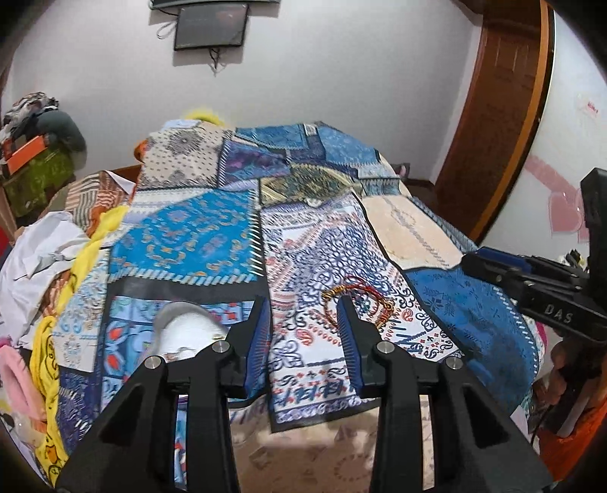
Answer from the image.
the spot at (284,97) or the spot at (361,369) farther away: The spot at (284,97)
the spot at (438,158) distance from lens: 194 centimeters
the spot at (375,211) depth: 40 centimeters
